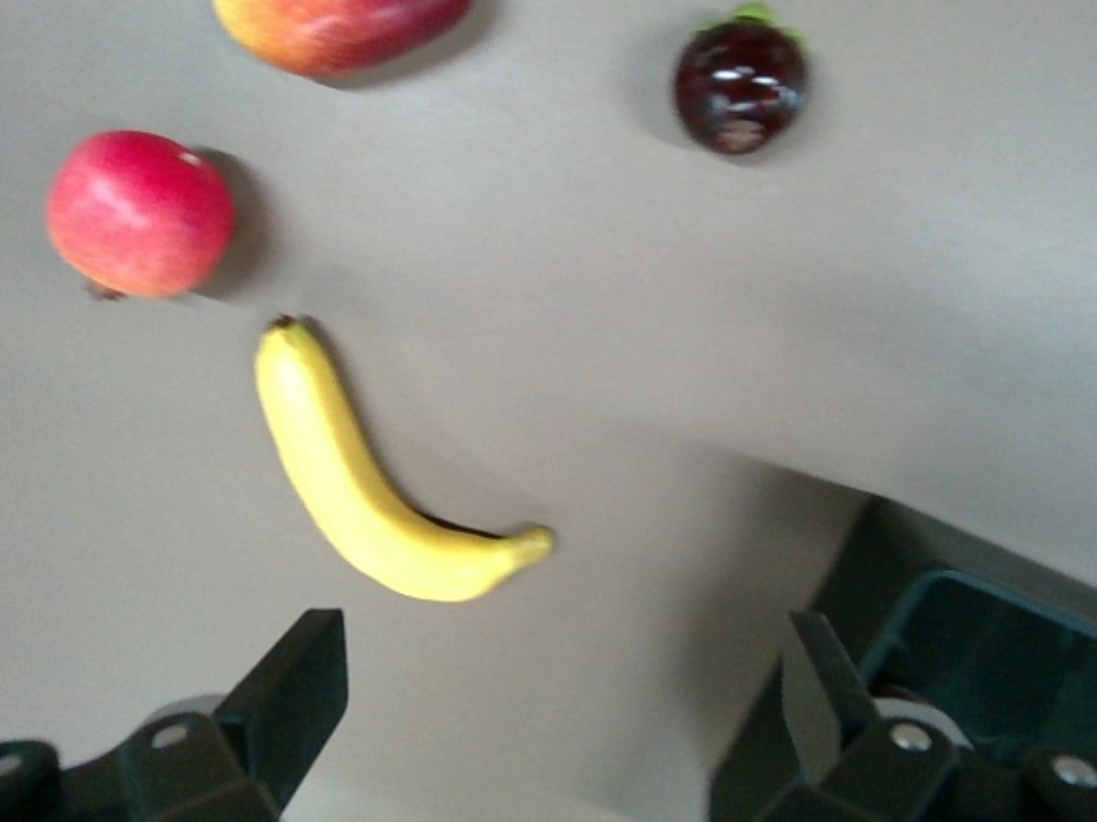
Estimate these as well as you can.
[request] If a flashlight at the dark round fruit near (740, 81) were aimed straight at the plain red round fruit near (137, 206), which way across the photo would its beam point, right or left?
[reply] left
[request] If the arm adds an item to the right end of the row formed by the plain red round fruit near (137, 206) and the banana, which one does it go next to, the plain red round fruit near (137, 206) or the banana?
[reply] the banana
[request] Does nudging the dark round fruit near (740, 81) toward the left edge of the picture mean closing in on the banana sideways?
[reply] yes
